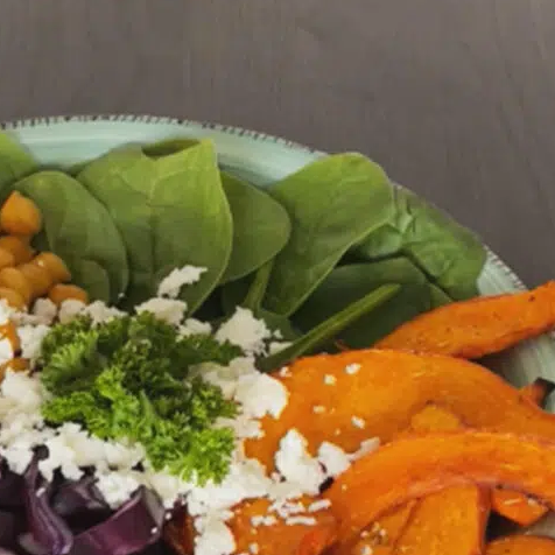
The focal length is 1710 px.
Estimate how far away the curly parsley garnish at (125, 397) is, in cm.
45.5
